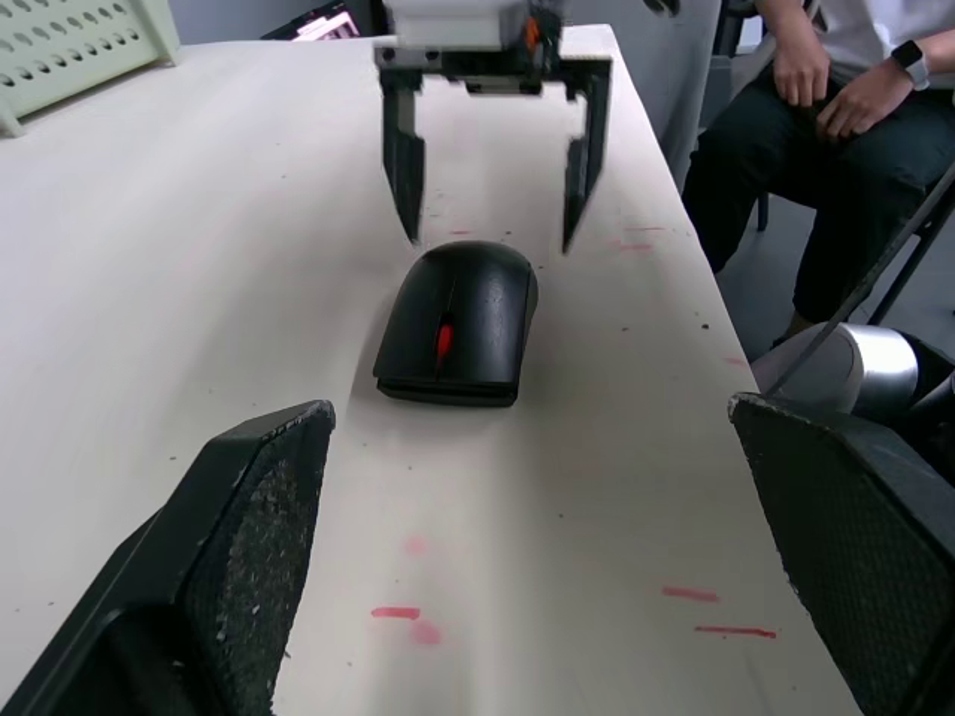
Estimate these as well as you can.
The assembled mouse at x=455, y=321 less wide than 14 cm? Reply YES or NO. YES.
Depth reading at the assembled mouse at x=455, y=321? Give it in cm. 24.0
